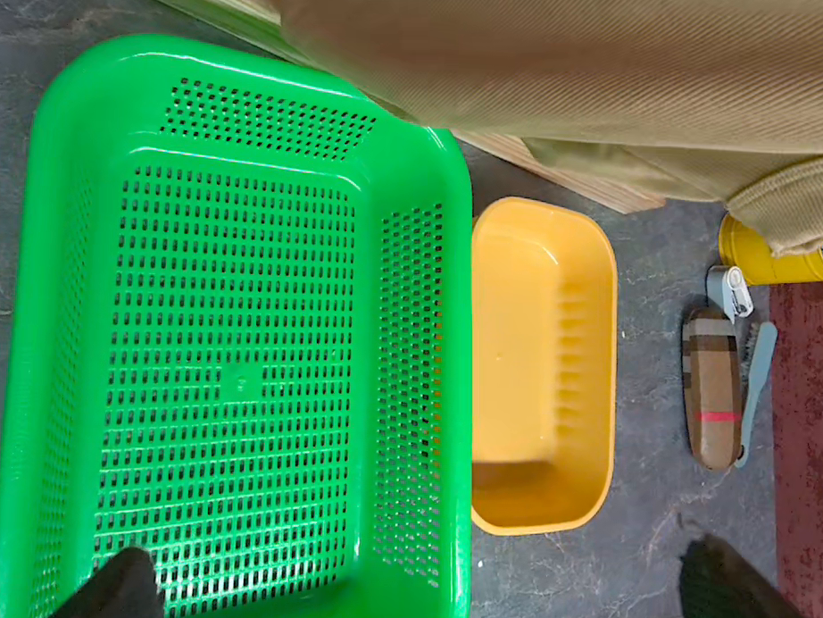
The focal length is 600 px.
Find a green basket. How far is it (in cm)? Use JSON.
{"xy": [240, 386], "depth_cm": 42.4}
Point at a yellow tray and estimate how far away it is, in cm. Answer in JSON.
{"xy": [544, 271], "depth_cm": 58.3}
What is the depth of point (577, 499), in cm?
51.5
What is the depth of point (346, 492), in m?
0.456
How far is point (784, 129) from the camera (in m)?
0.197
